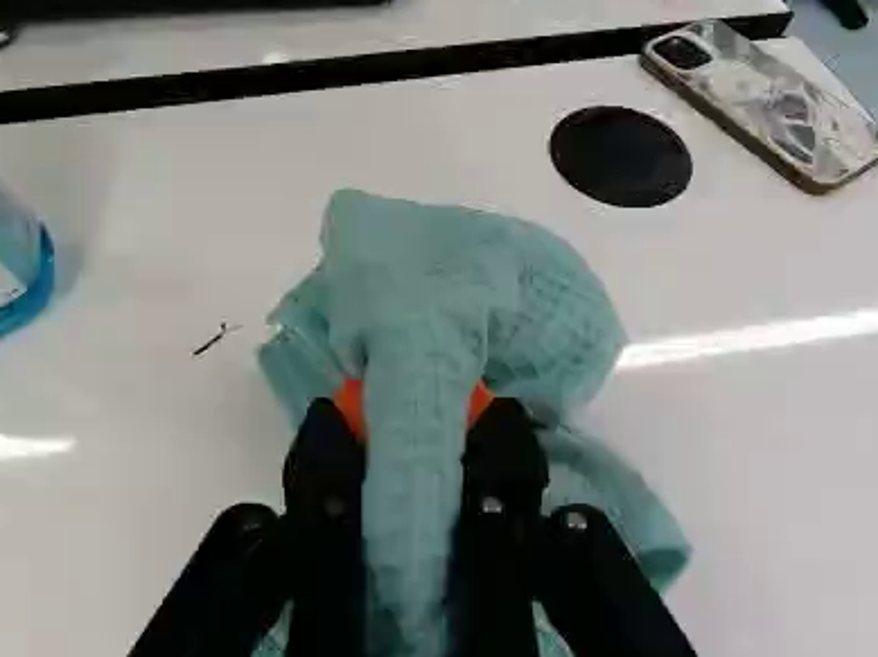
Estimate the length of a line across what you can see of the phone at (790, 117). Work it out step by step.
Physical size ≈ 15.9 cm
Endpoints: (676, 32), (862, 171)
Size in the image = √((862 - 676)² + (171 - 32)²) = 232 px
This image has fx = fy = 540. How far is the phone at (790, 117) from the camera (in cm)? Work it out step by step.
Distance = focal length × physical size / size in the image = 540 × 15.9 / 232 = 37.0 cm
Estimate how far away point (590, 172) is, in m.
0.338
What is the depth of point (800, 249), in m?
0.311
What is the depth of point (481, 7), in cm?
42.3
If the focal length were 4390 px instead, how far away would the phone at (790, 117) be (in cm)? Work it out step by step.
Distance = focal length × physical size / size in the image = 4390 × 15.9 / 232 = 300.9 cm
